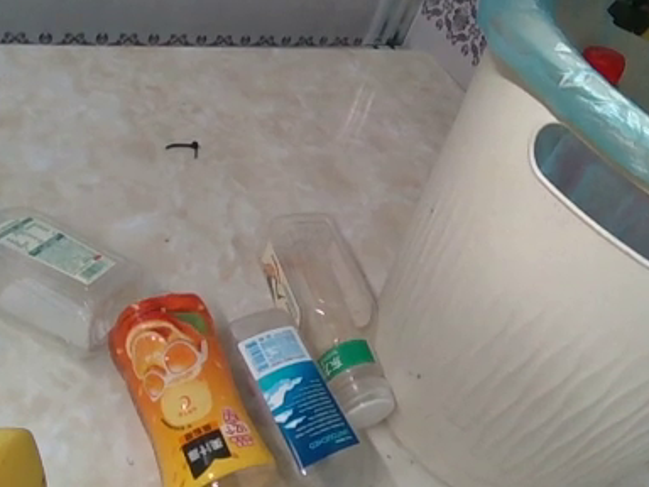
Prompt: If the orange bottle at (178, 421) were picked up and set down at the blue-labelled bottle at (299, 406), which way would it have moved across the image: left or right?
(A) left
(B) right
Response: (B) right

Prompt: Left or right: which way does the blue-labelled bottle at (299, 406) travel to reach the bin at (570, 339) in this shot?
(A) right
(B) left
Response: (A) right

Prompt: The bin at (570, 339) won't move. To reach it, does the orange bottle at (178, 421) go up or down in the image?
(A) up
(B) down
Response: (A) up

